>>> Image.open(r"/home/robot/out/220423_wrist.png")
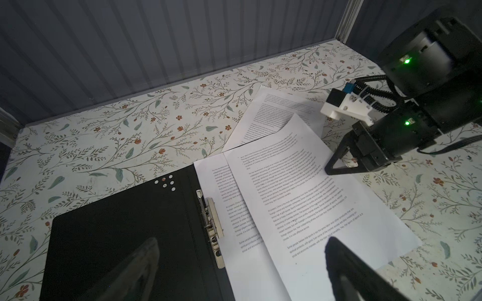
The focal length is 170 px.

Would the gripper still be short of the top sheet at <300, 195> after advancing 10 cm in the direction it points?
Yes
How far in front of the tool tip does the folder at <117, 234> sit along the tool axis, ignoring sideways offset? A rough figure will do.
15 cm
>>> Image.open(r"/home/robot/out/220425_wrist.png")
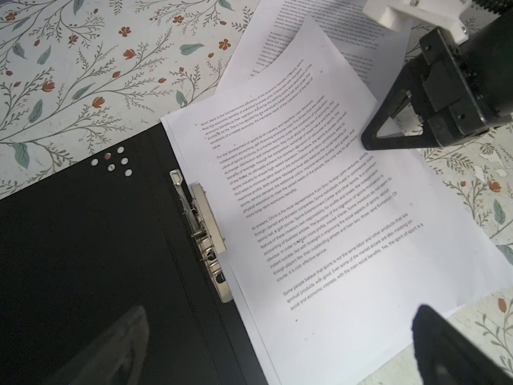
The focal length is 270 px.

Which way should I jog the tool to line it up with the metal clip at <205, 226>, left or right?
Left
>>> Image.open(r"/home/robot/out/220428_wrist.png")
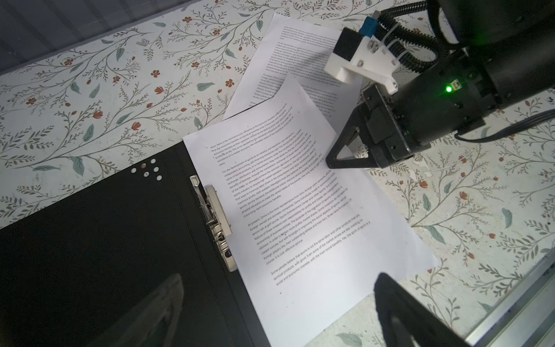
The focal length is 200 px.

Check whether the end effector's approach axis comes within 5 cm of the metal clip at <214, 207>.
No
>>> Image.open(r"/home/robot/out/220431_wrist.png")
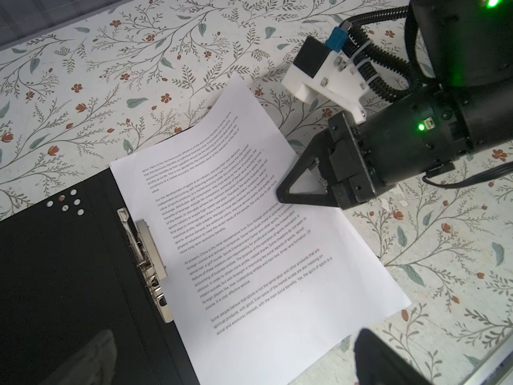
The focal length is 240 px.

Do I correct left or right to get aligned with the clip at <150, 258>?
Left
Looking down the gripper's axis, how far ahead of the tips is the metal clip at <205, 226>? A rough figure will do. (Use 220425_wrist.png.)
15 cm
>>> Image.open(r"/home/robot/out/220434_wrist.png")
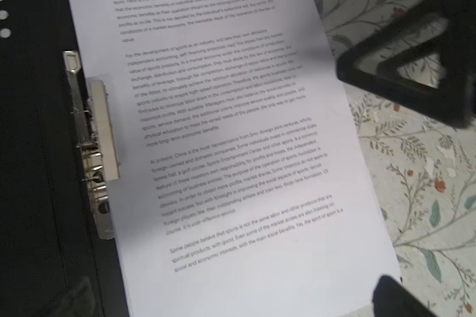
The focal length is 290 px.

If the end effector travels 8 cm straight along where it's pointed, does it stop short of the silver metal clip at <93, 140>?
Yes
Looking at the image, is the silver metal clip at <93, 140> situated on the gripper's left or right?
Left
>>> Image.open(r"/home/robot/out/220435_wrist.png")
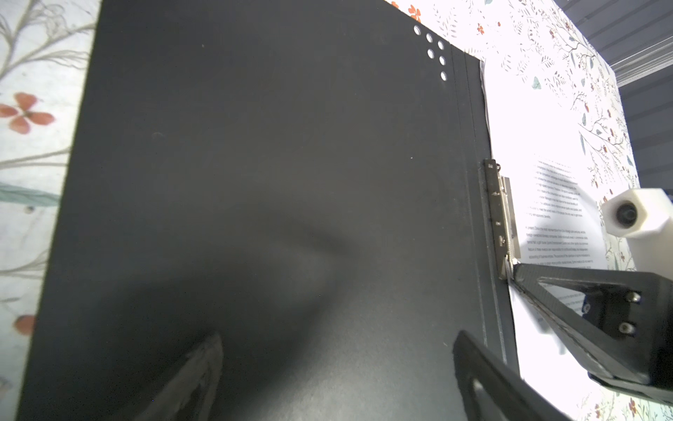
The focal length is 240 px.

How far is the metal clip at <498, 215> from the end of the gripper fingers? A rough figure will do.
18 cm
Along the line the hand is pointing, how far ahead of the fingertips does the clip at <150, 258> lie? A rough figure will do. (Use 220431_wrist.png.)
15 cm
